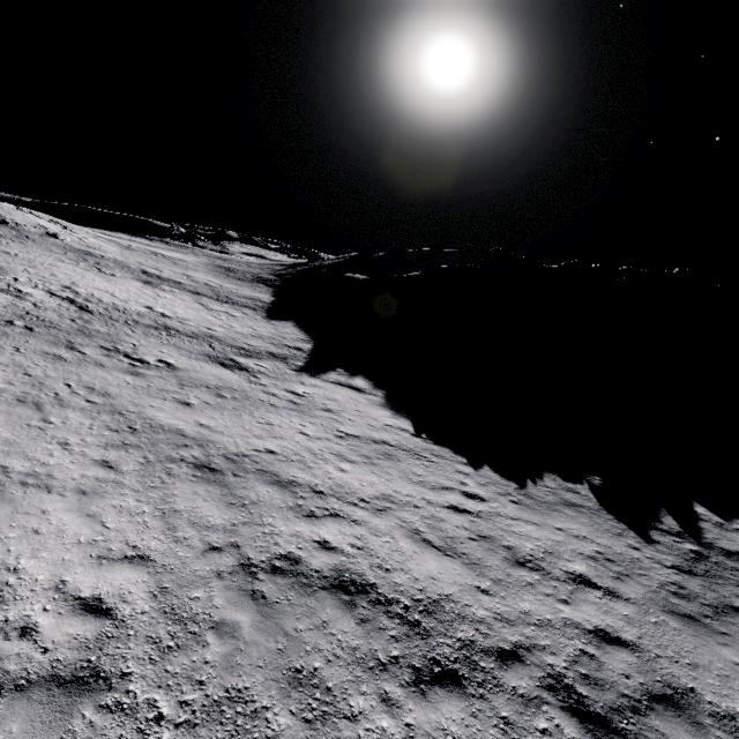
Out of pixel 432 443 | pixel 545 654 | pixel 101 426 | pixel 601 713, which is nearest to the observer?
pixel 601 713

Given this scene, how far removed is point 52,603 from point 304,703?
4146 millimetres

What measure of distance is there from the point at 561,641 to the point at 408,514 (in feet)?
13.5

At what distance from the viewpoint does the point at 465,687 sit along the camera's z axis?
5.85 m

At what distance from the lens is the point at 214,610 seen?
6.23 m

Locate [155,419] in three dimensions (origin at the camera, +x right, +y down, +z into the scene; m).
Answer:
(-6.73, 1.58, 11.62)

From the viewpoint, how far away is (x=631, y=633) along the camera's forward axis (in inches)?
292

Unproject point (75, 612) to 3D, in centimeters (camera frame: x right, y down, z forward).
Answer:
(-450, 372, 566)

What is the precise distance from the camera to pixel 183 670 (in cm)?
530

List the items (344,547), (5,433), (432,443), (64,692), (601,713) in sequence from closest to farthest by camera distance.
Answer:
(64,692) < (601,713) < (344,547) < (5,433) < (432,443)

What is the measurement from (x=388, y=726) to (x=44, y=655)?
481 cm

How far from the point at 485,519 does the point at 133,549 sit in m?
8.42

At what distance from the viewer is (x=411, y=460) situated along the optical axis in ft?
42.2

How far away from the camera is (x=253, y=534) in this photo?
317 inches

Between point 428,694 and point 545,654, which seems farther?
point 545,654

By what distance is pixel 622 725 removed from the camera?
18.8 feet

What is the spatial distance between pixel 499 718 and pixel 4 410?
43.3 ft

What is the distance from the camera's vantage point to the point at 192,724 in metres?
4.74

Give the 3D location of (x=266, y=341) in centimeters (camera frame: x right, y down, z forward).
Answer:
(-697, -191, 2492)

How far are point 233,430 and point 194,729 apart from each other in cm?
822

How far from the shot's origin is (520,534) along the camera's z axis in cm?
990

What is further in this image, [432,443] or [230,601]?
[432,443]

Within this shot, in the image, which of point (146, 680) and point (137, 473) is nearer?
point (146, 680)
